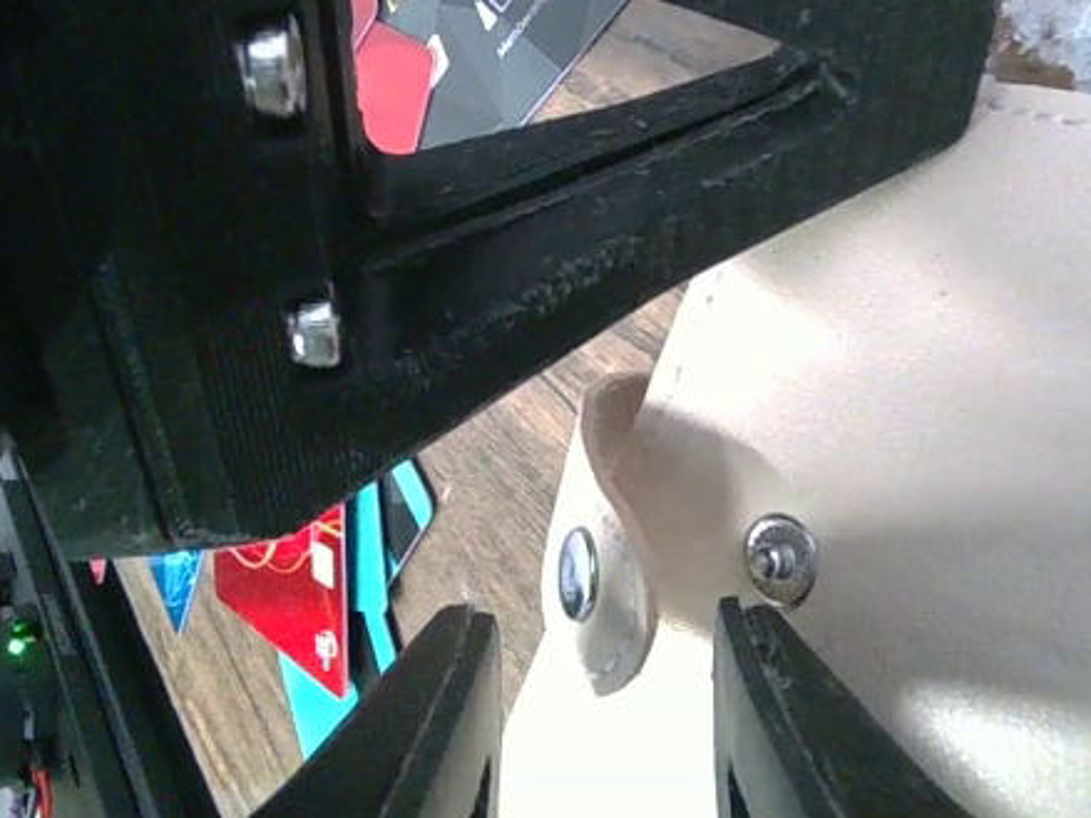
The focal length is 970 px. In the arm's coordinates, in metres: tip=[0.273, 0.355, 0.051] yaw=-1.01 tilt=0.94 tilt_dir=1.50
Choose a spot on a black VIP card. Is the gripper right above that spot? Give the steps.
Black VIP card: at (503, 26)
Spot straight below the gripper: (605, 663)
Gap right in the image ≈ -0.061 m
Gap up in the image ≈ 0.088 m
Image right, in the arm's axes = (cos(yaw), sin(yaw)) = (cos(-1.01), sin(-1.01)) = (0.532, -0.847)
Image up, in the arm's axes = (-sin(yaw), cos(yaw)) = (0.847, 0.532)
Move = gap right · image right + gap up · image up = -0.061 · (0.532, -0.847) + 0.088 · (0.847, 0.532) = (0.042, 0.098) m
New position = tip + move = (0.273, 0.355) + (0.042, 0.098) = (0.315, 0.453) m
Length of the move = √(0.042² + 0.098²) = 0.107 m
Lined up (within 0.02 m)? 0.107 ≥ 0.02, so no
